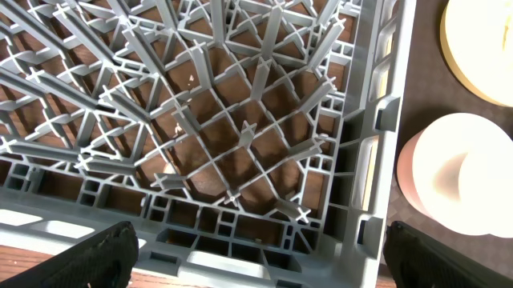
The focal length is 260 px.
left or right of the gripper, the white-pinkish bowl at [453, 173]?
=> right
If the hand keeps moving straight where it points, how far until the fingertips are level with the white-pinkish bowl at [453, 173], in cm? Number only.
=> 11.1
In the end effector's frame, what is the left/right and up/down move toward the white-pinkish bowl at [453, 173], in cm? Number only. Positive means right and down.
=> (16.2, 4.3)
